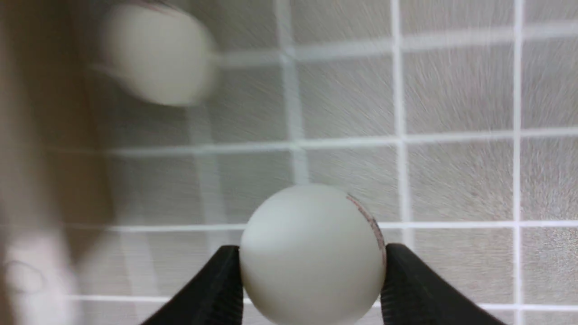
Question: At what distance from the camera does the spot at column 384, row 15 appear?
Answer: 17.1 centimetres from the camera.

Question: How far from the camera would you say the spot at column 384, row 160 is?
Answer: The spot at column 384, row 160 sits about 18.7 centimetres away.

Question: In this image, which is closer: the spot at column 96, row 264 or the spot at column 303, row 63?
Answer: That would be the spot at column 303, row 63.

